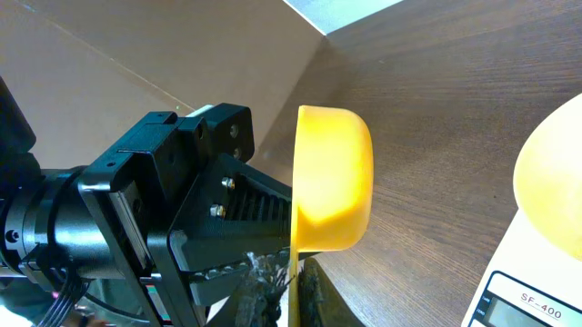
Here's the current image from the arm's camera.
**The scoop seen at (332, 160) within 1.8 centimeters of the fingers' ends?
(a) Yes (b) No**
b

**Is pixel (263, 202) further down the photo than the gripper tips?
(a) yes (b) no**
b

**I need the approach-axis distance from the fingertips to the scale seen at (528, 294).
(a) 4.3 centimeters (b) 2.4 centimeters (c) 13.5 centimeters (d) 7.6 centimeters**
d

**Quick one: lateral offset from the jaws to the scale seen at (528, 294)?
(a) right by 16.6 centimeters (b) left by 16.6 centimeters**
a

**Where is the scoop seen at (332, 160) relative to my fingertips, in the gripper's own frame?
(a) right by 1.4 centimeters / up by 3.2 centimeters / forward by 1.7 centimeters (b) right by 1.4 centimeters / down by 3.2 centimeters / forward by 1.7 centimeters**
a

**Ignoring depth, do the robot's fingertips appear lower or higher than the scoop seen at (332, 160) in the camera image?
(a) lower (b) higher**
a

